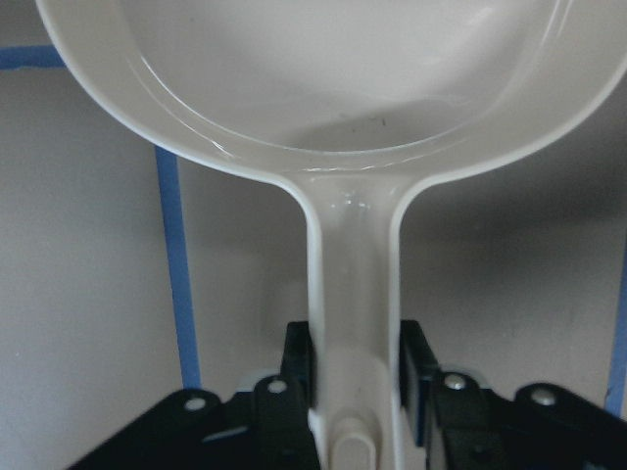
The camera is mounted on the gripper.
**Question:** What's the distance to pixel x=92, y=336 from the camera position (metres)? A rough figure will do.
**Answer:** 0.24 m

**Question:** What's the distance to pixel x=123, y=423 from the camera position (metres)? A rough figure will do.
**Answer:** 0.26 m

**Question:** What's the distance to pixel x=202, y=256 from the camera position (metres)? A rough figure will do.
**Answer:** 0.24 m

